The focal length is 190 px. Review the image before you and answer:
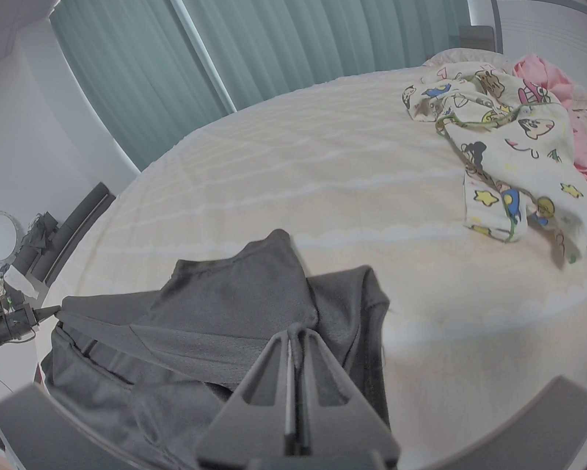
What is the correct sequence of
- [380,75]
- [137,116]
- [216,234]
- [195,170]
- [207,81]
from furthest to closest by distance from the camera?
[137,116], [207,81], [380,75], [195,170], [216,234]

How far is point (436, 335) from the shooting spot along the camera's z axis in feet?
0.29

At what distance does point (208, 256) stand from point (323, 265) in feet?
0.43

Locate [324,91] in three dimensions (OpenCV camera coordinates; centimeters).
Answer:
(12.0, -54.5, 61.6)

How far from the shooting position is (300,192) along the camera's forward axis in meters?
0.22

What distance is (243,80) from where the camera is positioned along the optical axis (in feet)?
3.62

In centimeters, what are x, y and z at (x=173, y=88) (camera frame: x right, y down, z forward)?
(-98.0, -119.8, 114.6)

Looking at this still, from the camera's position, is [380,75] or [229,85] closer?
[380,75]

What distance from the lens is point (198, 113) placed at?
1.33 meters

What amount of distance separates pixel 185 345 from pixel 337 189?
0.690ft

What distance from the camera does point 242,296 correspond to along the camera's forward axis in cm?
14.7

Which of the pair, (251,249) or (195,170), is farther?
(195,170)

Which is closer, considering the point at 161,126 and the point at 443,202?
the point at 443,202

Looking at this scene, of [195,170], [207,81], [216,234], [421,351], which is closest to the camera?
[421,351]

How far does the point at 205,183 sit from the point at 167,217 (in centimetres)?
9.9

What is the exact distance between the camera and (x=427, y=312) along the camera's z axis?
9.9 cm

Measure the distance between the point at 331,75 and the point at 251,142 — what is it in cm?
108.4

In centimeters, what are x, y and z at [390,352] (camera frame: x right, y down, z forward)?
(5.6, 6.8, 9.3)

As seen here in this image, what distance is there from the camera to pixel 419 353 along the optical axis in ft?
0.28

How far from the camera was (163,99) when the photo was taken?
3.985 ft

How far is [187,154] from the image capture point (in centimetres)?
63.1

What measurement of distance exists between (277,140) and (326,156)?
160mm
